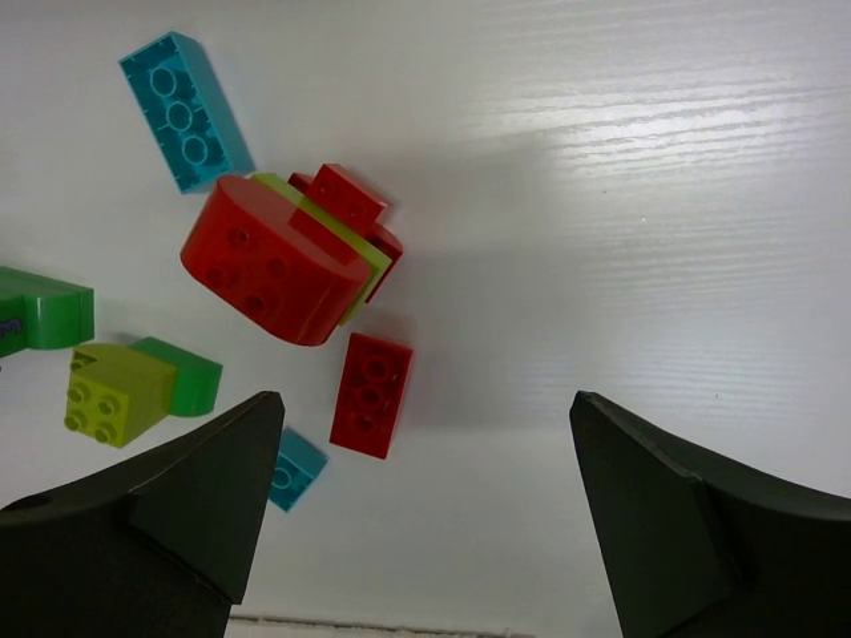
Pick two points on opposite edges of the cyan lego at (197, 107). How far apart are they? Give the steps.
Real span: about 3.7 cm
Edge pixels: (151, 129), (224, 95)
Apparent span = sqrt((224 - 151)^2 + (129 - 95)^2) = 81 px
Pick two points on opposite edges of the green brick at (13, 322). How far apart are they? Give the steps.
Real span: about 3.1 cm
Edge pixels: (13, 293), (13, 352)
Apparent span = 352 - 293 = 59 px
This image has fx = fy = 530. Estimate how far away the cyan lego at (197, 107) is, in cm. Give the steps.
Distance = focal length * real span / apparent span = 530 * 3.7 / 81 = 24.2 cm
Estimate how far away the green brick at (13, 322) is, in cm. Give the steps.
Distance = focal length * real span / apparent span = 530 * 3.1 / 59 = 27.8 cm
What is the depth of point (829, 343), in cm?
24.1
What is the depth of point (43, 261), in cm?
29.6
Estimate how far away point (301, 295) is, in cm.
17.6
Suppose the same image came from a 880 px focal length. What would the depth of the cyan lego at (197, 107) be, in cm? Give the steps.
Distance = focal length * real span / apparent span = 880 * 3.7 / 81 = 40.2 cm
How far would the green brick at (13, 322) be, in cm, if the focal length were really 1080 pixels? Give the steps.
Distance = focal length * real span / apparent span = 1080 * 3.1 / 59 = 56.7 cm
